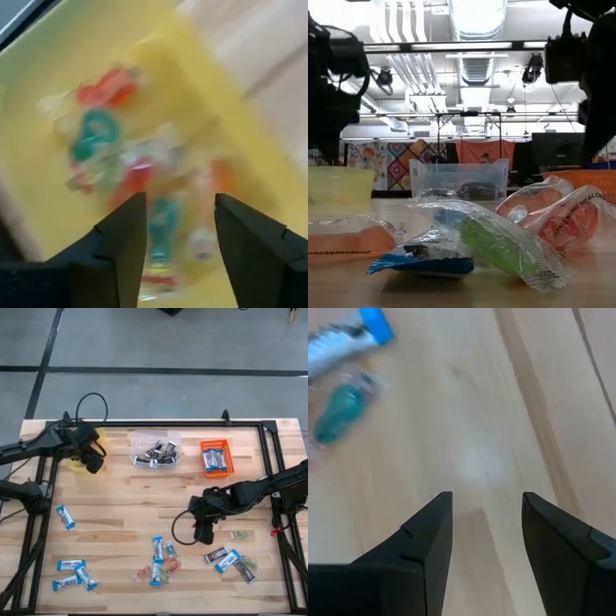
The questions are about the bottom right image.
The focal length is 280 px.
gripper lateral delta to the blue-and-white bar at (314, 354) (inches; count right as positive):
-4.3
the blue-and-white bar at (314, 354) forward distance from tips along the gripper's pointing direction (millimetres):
96
